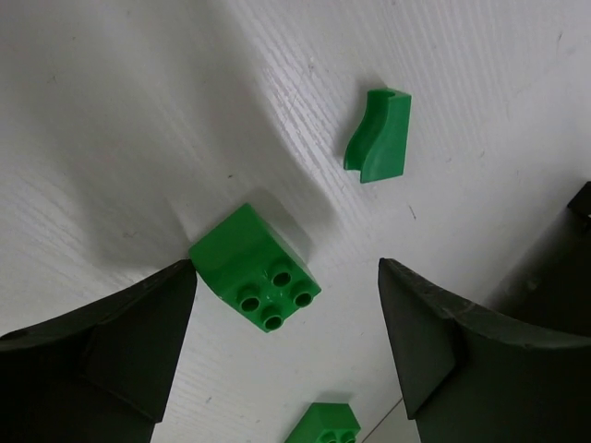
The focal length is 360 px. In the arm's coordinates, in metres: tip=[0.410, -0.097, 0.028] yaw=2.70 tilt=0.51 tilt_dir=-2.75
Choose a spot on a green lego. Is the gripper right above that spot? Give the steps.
Green lego: pixel (243, 260)
Going straight down, the gripper lands at: (283, 265)
Offset right in the image ≈ -0.017 m
Offset up in the image ≈ 0.010 m
Image right, in the arm's axes = (cos(yaw), sin(yaw)) = (cos(2.70), sin(2.70)) = (-0.904, 0.427)
Image up, in the arm's axes = (-sin(yaw), cos(yaw)) = (-0.427, -0.904)
Move = offset right × image right + offset up × image up = -0.017 × (-0.904, 0.427) + 0.010 × (-0.427, -0.904) = (0.011, -0.016) m
Goal = tip + move = (0.410, -0.097) + (0.011, -0.016) = (0.421, -0.113) m
Distance to move = √(0.011² + (-0.016)²) = 0.019 m
Lined up (within 0.02 m)? 0.019 < 0.02, so yes
